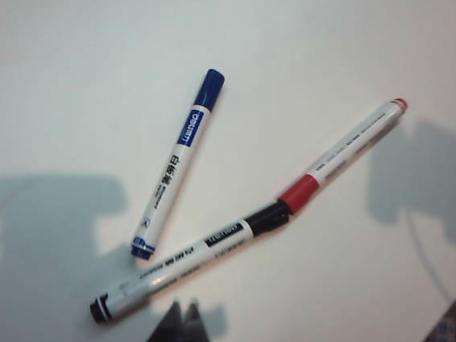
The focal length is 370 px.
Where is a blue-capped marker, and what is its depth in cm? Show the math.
Location: (159, 206)
Endpoints: (139, 256), (215, 70)
Size in the image = √((215 − 139)² + (256 − 70)²) = 201 px
Real size ≈ 14.2 cm
Depth = focal length × real size / size in the image = 370 × 14.2 / 201 = 26.1 cm
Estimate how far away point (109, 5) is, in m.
0.282
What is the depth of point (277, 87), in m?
0.300
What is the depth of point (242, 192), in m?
0.273
